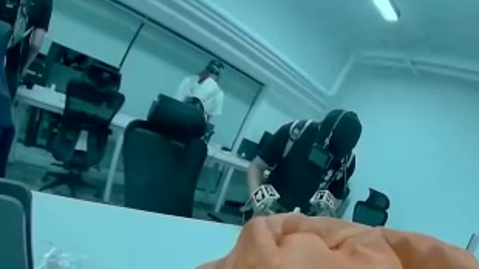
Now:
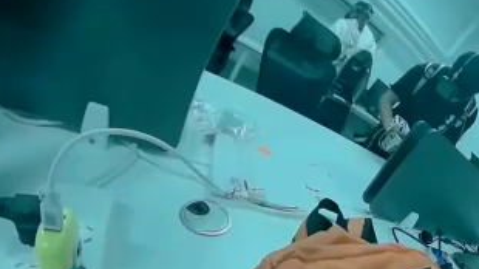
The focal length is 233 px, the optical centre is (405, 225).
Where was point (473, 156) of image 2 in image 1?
[372, 193]
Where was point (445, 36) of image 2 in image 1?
[325, 76]
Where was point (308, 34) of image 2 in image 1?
[168, 117]
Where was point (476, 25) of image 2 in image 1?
[354, 59]
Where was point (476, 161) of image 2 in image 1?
[376, 198]
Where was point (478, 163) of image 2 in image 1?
[378, 199]
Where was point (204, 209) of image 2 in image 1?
out of view
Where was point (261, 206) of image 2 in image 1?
out of view
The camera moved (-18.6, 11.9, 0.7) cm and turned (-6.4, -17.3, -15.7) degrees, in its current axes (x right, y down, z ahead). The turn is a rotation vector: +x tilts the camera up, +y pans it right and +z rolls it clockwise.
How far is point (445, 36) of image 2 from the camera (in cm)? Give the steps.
In image 1: (325, 76)
Lens distortion: too large to triangulate
Depth by eye: about 268.8 cm
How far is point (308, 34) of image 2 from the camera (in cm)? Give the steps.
In image 1: (168, 117)
Lens distortion: too large to triangulate
Depth by eye: about 97.7 cm
